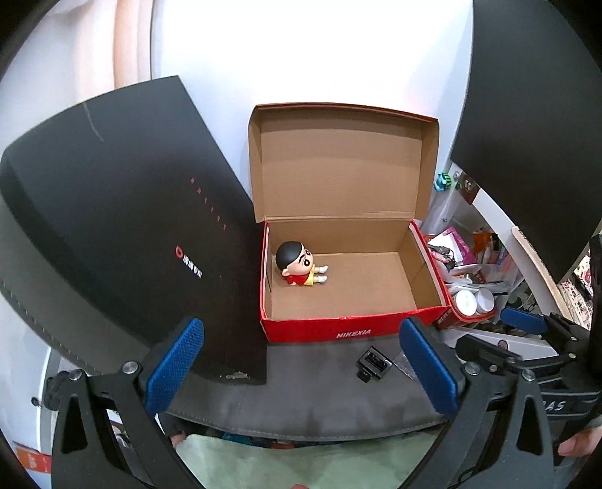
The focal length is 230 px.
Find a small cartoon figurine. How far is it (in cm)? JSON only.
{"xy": [293, 260], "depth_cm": 41.7}
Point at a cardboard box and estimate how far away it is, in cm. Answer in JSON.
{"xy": [341, 179], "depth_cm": 40.9}
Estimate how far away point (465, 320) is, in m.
0.318
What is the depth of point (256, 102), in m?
0.336
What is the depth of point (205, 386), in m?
0.274
